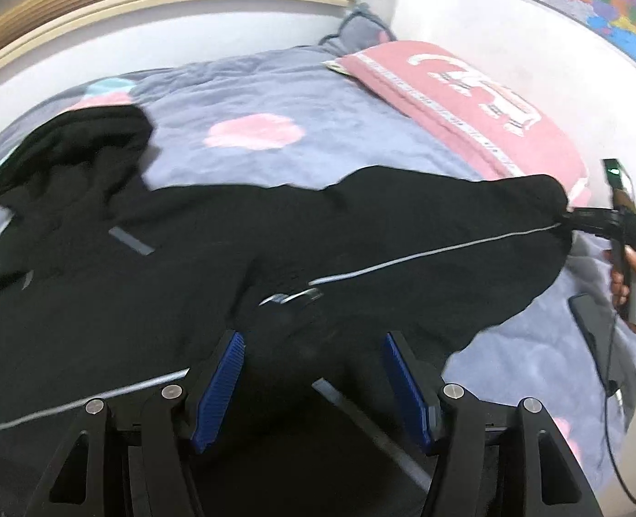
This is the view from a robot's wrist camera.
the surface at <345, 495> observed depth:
11.9 centimeters
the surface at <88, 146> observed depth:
25.2 centimeters
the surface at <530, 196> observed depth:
33.5 centimeters
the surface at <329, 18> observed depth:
66.9 centimeters
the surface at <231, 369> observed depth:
9.5 centimeters
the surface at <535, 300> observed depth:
26.0 centimeters
